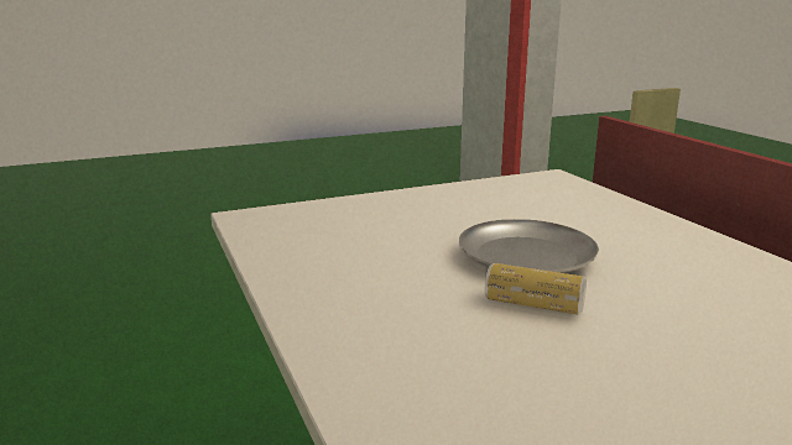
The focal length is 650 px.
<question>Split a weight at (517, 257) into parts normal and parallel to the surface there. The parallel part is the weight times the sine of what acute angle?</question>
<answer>0°</answer>
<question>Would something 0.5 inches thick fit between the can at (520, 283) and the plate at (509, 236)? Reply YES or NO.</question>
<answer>YES</answer>
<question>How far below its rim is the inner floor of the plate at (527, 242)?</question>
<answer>0.9 inches</answer>
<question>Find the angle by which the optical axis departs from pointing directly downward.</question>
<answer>70°</answer>
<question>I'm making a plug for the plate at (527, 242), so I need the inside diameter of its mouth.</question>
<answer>8.7 inches</answer>
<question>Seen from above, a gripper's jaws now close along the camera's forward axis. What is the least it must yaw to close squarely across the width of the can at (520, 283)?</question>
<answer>22°</answer>
